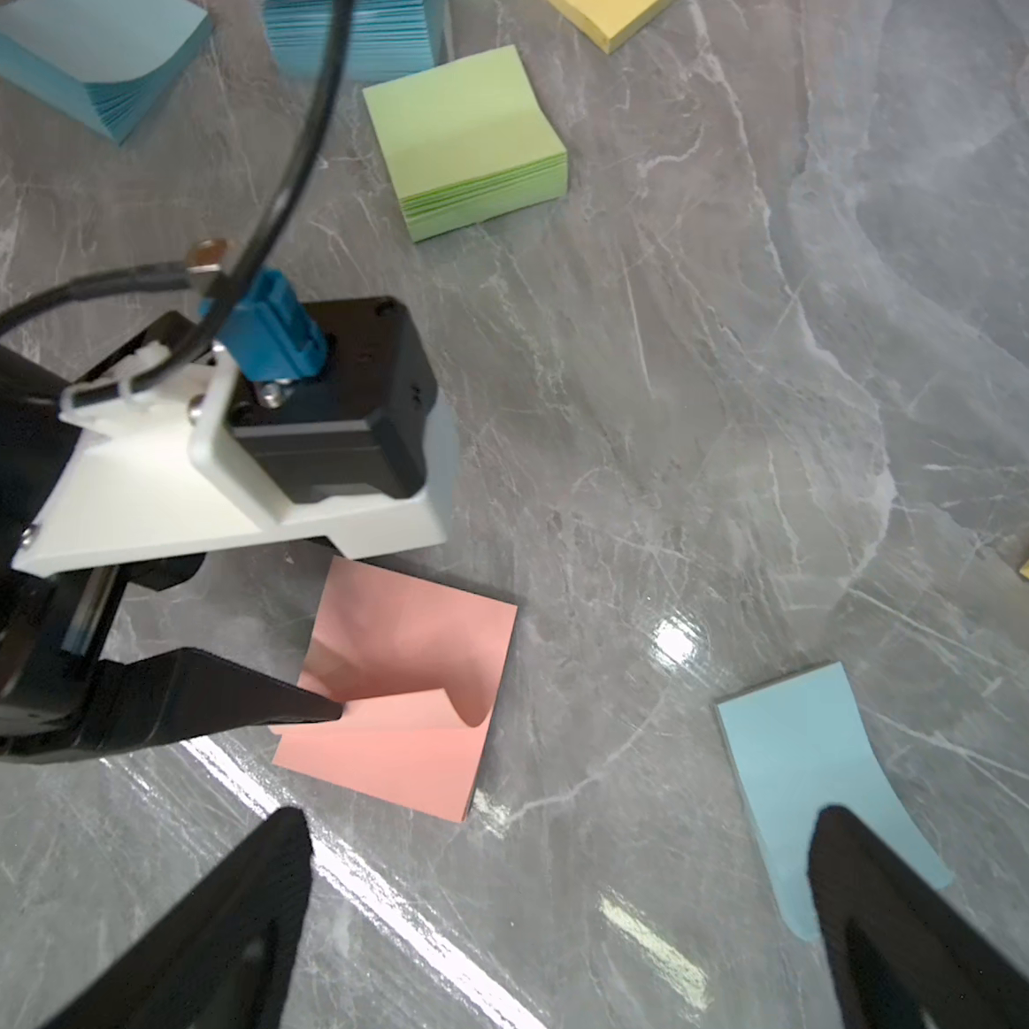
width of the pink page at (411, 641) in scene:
7.7 centimeters
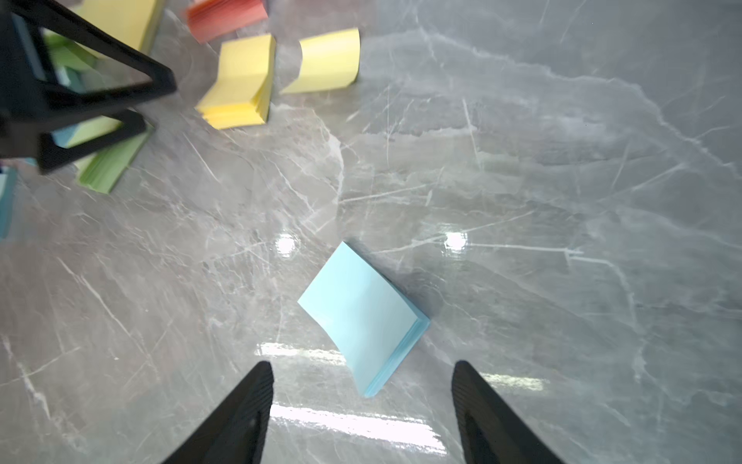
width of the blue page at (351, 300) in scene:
7.2 centimeters
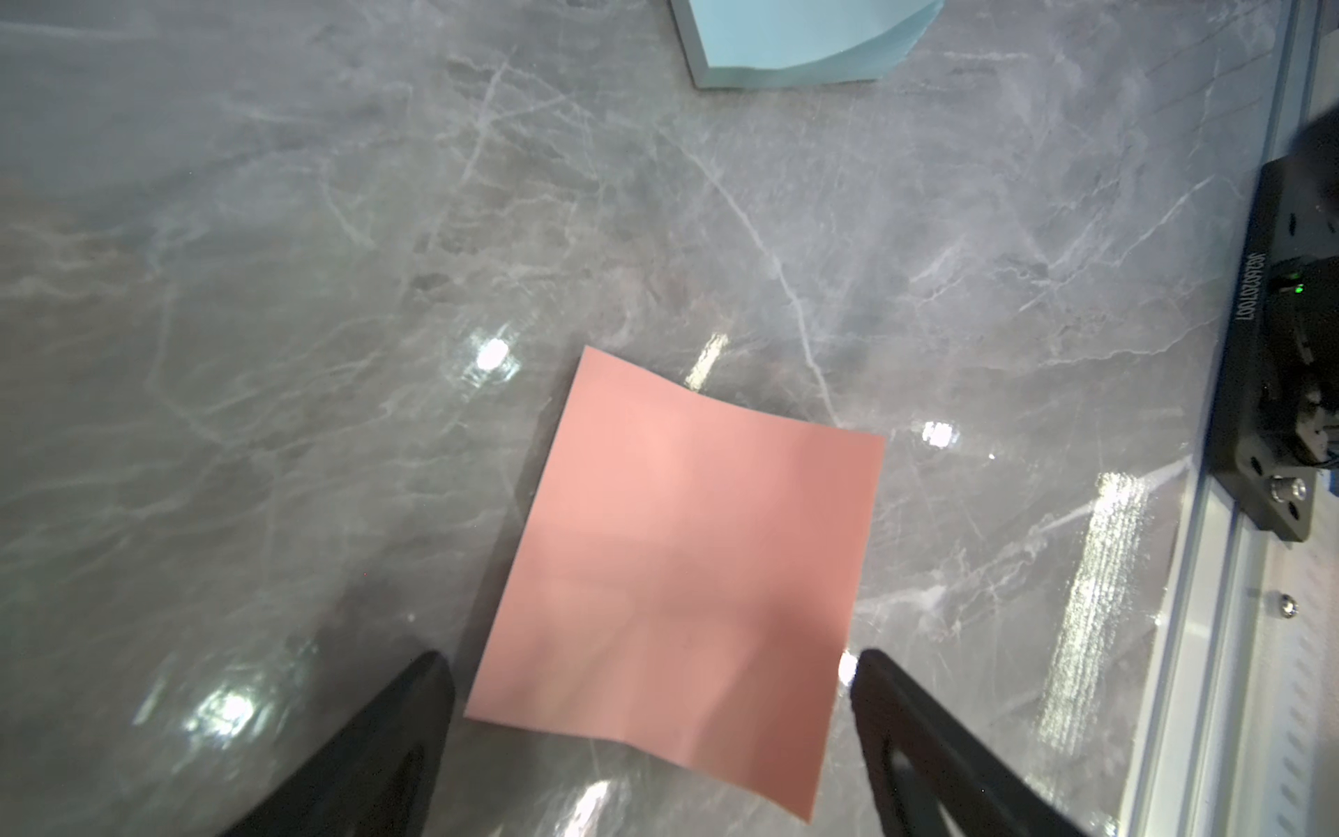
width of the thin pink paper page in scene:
7.8 centimeters
